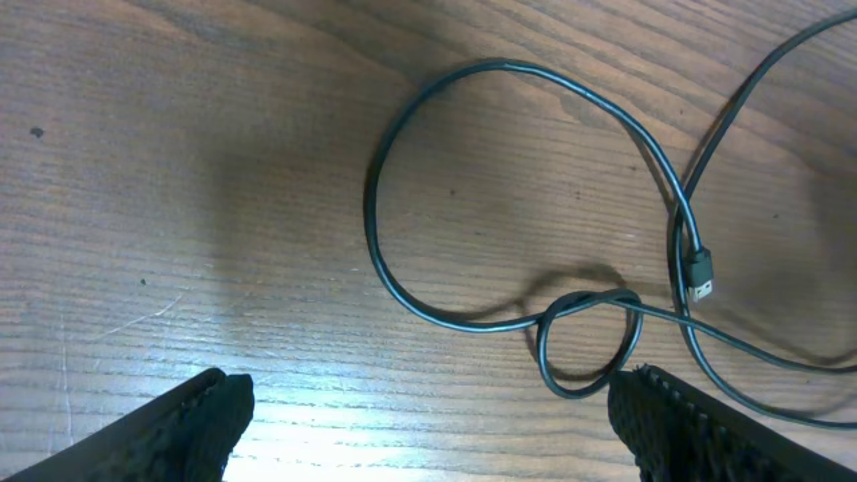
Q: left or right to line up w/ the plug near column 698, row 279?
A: right
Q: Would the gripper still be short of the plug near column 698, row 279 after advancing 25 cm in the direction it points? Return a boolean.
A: false
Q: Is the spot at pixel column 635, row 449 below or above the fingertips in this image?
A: below
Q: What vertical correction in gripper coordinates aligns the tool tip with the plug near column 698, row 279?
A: down: 4.6 cm
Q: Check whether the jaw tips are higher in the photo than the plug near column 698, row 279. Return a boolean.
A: false
